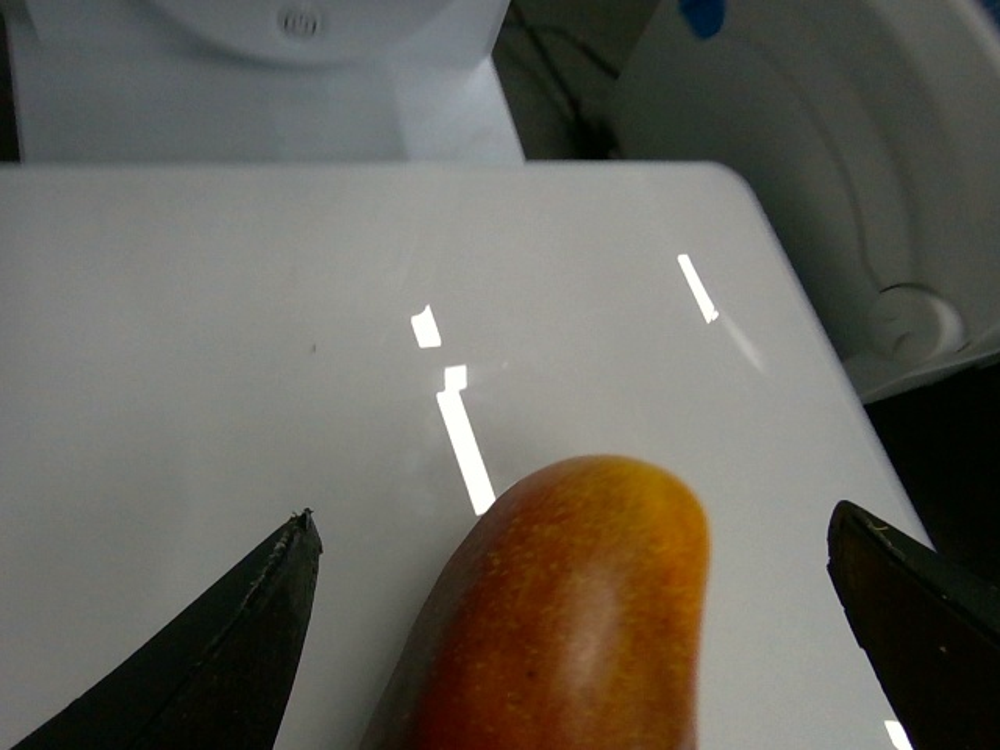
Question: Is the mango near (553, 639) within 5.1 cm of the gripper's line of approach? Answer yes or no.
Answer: yes

